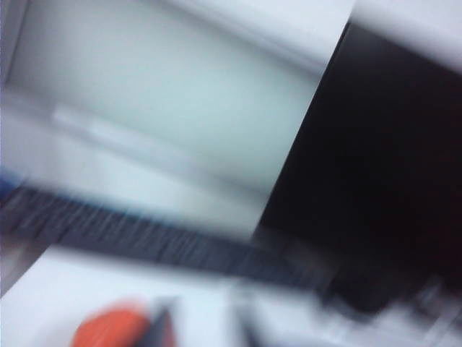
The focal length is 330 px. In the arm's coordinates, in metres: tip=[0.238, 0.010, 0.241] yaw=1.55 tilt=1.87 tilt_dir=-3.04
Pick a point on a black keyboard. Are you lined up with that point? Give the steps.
Black keyboard: pixel (47, 217)
Going straight down, the gripper lands: below the picture
Offset right in the picture ≈ -0.175 m
Offset up in the picture ≈ 0.286 m
Picture right, in the arm's axes = (cos(yaw), sin(yaw)) = (cos(1.55), sin(1.55)) = (0.021, 1.000)
Picture up, in the arm's axes = (-sin(yaw), cos(yaw)) = (-1.000, 0.021)
Move = offset right × picture right + offset up × picture up = -0.175 × (0.021, 1.000) + 0.286 × (-1.000, 0.021) = (-0.290, -0.169) m
Goal = tip + move = (0.238, 0.010) + (-0.290, -0.169) = (-0.052, -0.159) m
Distance to move = √((-0.290)² + (-0.169)²) = 0.336 m
Lined up (within 0.02 m)? 0.336 ≥ 0.02, so no
